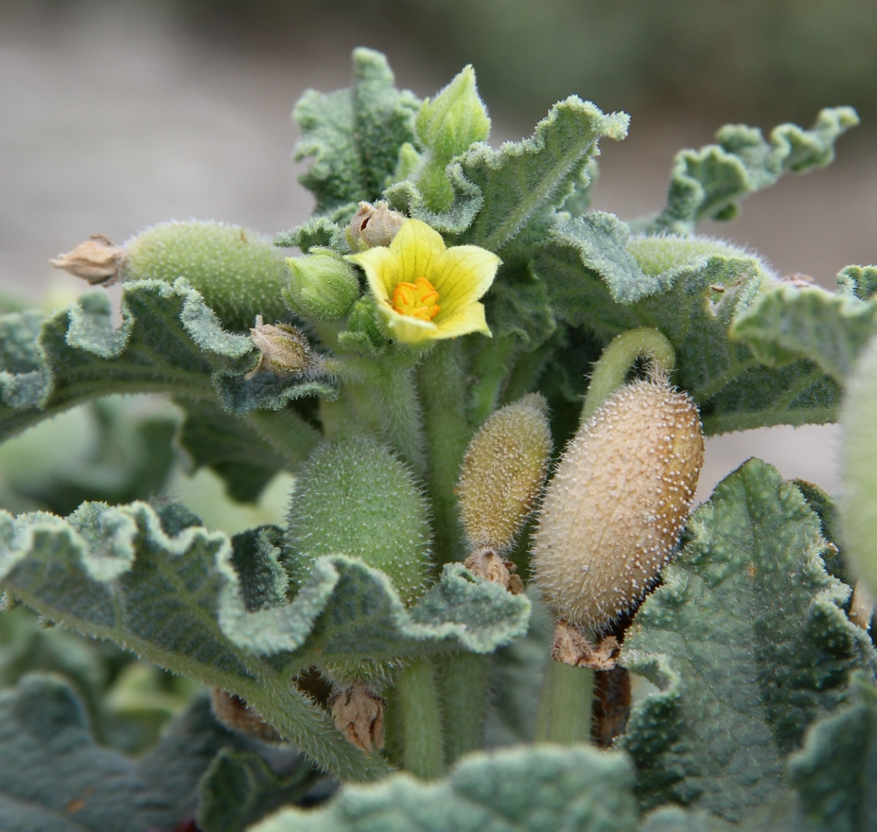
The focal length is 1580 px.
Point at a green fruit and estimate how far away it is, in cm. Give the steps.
Location: (361, 514)
Opposite edges: (303, 469), (428, 570)
Span in the image = √((428 − 303)² + (570 − 469)²) = 161 px
Actual span ≈ 2.9 cm
Depth = focal length × actual span ÷ span in the image = 1580 × 2.9 ÷ 161 = 28.5 cm
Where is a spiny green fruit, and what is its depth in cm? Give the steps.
Location: (618, 504)
Opposite edges: (566, 621), (668, 386)
Span in the image = √((668 − 566)² + (621 − 386)²) = 256 px
Actual span ≈ 4.3 cm
Depth = focal length × actual span ÷ span in the image = 1580 × 4.3 ÷ 256 = 26.5 cm
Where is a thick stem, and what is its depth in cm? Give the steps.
Location: (444, 441)
Opposite edges: (444, 343), (445, 562)
Span in the image = √((445 − 444)² + (562 − 343)²) = 219 px
Actual span ≈ 4.2 cm
Depth = focal length × actual span ÷ span in the image = 1580 × 4.2 ÷ 219 = 30.3 cm
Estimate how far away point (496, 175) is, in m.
0.276
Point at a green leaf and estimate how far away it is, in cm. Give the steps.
Location: (683, 316)
Opposite edges: (551, 227), (833, 419)
Span in the image = √((833 − 551)² + (419 − 227)²) = 341 px
Actual span ≈ 6.2 cm
Depth = focal length × actual span ÷ span in the image = 1580 × 6.2 ÷ 341 = 28.7 cm
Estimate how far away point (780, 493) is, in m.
0.270
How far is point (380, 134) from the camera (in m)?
0.321
